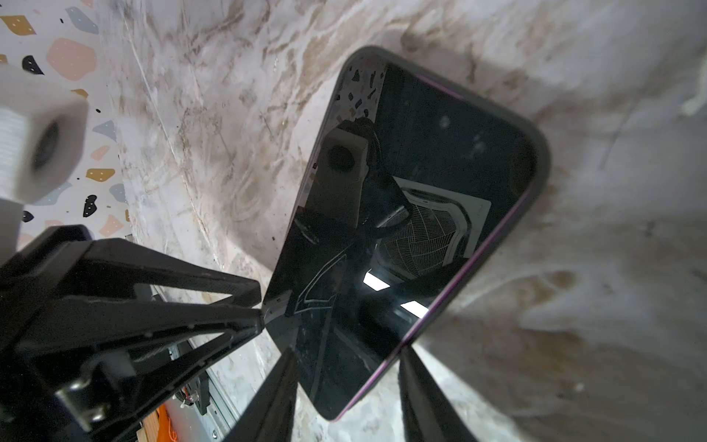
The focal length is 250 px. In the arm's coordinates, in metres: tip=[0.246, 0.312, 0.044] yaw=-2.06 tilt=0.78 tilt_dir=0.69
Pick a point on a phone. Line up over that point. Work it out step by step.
Phone: at (428, 168)
Going straight down, the gripper lands at: (366, 344)
Gap right in the image: about 0.021 m
Gap up in the image: about 0.068 m
Image right, in the arm's axes = (cos(yaw), sin(yaw)) = (cos(-2.06), sin(-2.06)) = (-0.470, -0.883)
Image up, in the arm's axes = (-sin(yaw), cos(yaw)) = (0.883, -0.470)
Move = gap right * image right + gap up * image up = 0.021 * (-0.470, -0.883) + 0.068 * (0.883, -0.470) = (0.050, -0.051) m
Target = tip + move = (0.246, 0.312) + (0.050, -0.051) = (0.296, 0.261) m
Distance to move = sqrt(0.050^2 + (-0.051)^2) = 0.071 m
Already lined up (within 0.02 m)? 0.071 >= 0.02, so no
